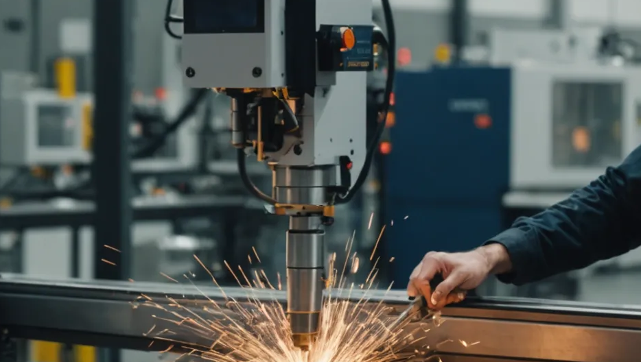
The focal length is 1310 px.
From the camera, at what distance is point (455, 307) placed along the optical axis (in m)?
1.91

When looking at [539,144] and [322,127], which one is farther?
[539,144]

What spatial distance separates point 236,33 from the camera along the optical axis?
169 cm

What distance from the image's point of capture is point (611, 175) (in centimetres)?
216

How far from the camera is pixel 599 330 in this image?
177cm

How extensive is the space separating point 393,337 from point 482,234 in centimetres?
371

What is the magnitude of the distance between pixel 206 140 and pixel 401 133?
2677mm

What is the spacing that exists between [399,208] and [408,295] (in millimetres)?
3834

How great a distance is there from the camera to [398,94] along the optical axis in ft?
19.4

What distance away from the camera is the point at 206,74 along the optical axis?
1722 mm

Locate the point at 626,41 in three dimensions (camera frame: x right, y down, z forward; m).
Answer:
(1.70, -0.78, 7.21)

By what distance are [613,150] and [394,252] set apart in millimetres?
1284

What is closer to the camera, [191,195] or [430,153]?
[430,153]

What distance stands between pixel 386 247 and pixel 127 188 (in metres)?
2.33

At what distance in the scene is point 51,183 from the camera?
26.8 feet

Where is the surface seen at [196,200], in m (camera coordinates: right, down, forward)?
(-0.59, 0.09, 6.25)

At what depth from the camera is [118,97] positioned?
4.25 metres

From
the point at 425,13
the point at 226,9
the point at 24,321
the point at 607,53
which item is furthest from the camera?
the point at 425,13

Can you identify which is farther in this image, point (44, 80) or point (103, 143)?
point (44, 80)

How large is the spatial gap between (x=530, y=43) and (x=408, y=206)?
3.94ft

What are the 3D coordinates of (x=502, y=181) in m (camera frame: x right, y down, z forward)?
(0.79, 0.00, 5.62)

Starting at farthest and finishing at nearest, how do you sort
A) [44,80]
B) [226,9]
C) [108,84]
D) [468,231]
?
[44,80] → [468,231] → [108,84] → [226,9]

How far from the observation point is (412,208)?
18.9 feet
